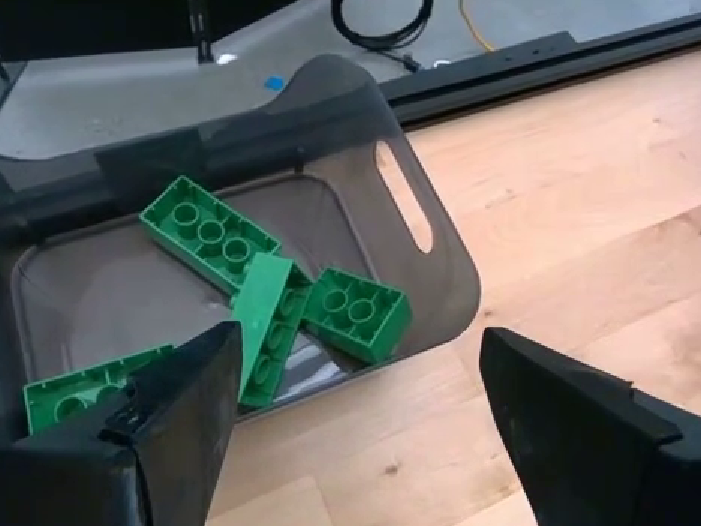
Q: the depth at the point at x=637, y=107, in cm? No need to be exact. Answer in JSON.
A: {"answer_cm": 35}
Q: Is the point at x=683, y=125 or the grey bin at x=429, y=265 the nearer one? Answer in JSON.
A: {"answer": "grey bin at x=429, y=265"}
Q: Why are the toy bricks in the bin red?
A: They aren't red; the bricks in the bin are green.
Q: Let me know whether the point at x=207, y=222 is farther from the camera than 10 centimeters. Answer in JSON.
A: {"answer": true}
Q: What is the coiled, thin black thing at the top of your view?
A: It's a black cable.
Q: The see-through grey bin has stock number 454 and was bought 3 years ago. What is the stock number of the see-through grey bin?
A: Stock number 454.
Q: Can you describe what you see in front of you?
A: A translucent grey bin holding several green toy bricks sits on a light wooden surface, with my two dark gripper fingers in the foreground. Behind the bin is a grey area with a black cable lying on it and a small blue piece nearby.
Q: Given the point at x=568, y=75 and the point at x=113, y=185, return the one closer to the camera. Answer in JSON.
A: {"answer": "point at x=113, y=185"}
